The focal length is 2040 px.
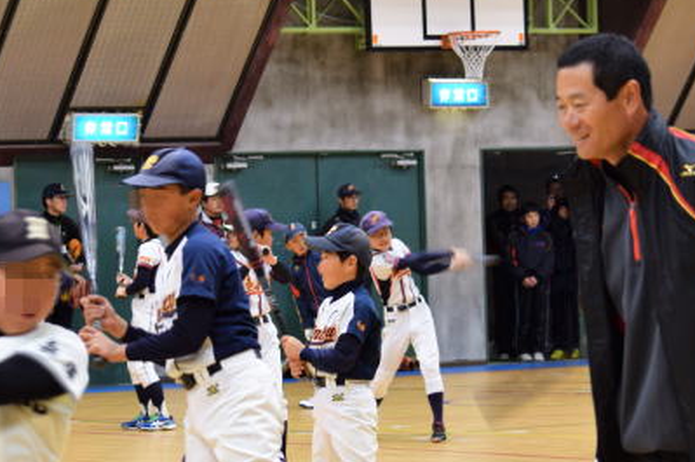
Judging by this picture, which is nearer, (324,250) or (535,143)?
(324,250)

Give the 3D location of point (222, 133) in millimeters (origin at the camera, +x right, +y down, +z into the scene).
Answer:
(-1868, -1452, 30452)

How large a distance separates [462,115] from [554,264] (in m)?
2.92

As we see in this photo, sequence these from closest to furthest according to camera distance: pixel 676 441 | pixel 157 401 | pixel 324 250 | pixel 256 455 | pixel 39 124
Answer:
pixel 676 441 < pixel 256 455 < pixel 324 250 < pixel 157 401 < pixel 39 124

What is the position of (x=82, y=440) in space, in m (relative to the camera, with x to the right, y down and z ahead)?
(-2.81, 2.22, 21.64)

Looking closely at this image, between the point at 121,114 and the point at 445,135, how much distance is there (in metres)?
5.54

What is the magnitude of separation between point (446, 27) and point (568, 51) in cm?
2519

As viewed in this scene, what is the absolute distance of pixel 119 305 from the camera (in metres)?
29.5

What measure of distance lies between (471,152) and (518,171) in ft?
15.8

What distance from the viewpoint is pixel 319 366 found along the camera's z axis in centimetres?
1125

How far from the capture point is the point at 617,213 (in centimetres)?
616

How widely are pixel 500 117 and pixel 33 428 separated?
27.1 metres

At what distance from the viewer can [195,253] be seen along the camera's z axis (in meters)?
8.80

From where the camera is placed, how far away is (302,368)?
1086 cm

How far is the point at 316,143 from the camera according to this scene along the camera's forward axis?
31.1m

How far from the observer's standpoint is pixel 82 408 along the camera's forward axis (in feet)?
86.2

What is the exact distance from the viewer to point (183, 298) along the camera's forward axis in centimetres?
872

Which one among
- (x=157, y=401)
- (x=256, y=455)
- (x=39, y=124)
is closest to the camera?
(x=256, y=455)

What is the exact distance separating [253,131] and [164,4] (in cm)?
313

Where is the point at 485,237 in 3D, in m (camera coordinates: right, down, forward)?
(2.24, 0.11, 33.25)

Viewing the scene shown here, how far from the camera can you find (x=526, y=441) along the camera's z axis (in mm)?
20331

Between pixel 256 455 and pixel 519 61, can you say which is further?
pixel 519 61

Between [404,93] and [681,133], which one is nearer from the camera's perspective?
[681,133]
